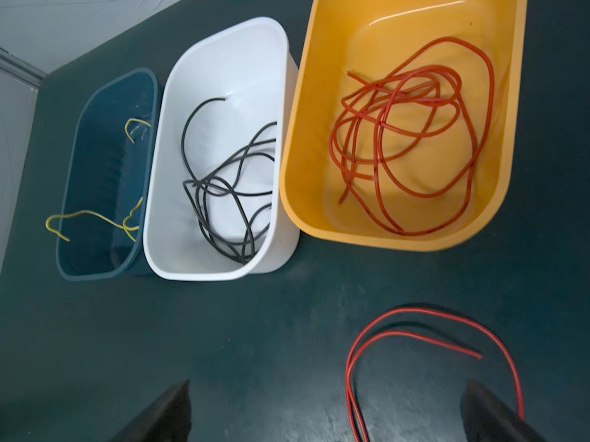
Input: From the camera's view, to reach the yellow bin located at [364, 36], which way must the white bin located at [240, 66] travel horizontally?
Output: right
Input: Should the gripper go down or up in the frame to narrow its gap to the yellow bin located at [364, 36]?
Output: up
